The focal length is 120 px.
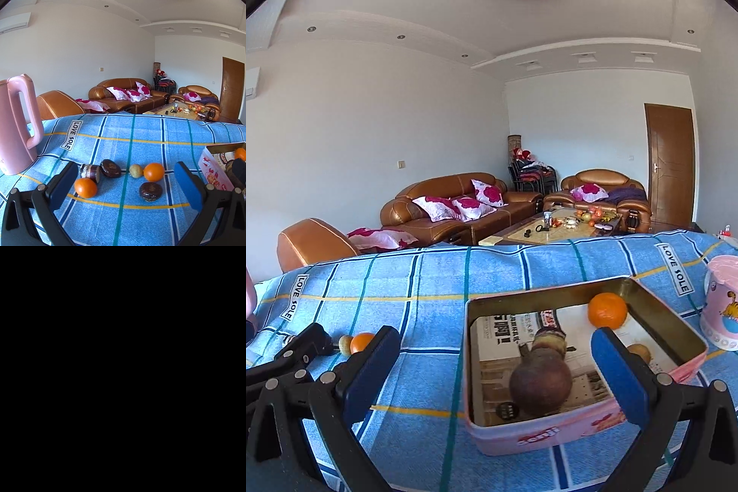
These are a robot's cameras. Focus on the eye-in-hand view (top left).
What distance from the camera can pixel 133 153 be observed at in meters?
0.249

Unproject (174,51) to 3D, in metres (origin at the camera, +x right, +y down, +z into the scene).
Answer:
(1.856, -2.660, 3.363)

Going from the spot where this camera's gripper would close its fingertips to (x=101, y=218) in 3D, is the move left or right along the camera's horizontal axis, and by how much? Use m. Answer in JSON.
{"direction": "left", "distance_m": 0.035}

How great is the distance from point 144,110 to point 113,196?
2252mm

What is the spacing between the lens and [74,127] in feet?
0.985

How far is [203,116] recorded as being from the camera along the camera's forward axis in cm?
145.1

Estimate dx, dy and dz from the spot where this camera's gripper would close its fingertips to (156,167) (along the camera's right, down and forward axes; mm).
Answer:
(55, 35, 57)

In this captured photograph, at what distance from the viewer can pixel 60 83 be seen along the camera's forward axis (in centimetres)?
186.4

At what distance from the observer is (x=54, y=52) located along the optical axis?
1.560 metres

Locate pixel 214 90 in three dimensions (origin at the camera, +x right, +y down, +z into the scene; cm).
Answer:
(305.7, -116.2, 288.2)

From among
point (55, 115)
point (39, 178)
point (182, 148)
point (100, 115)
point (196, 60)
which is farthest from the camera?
point (196, 60)

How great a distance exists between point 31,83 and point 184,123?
15.12 inches

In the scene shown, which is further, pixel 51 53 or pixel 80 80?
pixel 80 80

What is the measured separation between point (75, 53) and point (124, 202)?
98.01 inches

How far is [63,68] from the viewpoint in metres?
1.802

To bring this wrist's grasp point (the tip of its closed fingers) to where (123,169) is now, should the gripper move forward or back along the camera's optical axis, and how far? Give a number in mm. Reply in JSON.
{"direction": "forward", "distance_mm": 89}

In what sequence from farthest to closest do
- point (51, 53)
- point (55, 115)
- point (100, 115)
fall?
point (51, 53), point (55, 115), point (100, 115)

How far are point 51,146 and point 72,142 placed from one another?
0.062 m

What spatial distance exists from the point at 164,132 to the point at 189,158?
0.092 m

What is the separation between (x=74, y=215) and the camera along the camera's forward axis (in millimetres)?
118

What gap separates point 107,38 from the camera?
2262 millimetres

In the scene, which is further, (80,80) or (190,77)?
(190,77)

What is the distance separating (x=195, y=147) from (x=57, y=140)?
0.366 m

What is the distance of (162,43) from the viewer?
138.09 inches

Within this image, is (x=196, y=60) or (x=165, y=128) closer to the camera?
(x=165, y=128)

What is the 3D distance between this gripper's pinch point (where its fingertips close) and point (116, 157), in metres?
0.120

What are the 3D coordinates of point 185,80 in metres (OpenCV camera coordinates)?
(2.187, -1.538, 3.464)
